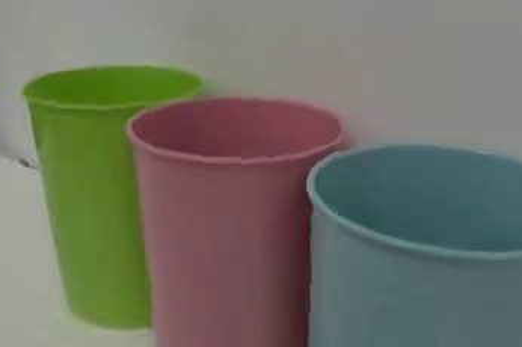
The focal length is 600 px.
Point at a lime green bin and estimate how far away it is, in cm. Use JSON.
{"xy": [86, 160], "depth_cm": 49.7}
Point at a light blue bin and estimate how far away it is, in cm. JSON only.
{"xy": [433, 308], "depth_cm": 29.3}
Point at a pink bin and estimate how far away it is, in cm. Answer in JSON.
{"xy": [227, 210], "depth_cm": 39.4}
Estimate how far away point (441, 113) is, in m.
0.437
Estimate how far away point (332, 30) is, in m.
0.475
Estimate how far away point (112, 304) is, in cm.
56.7
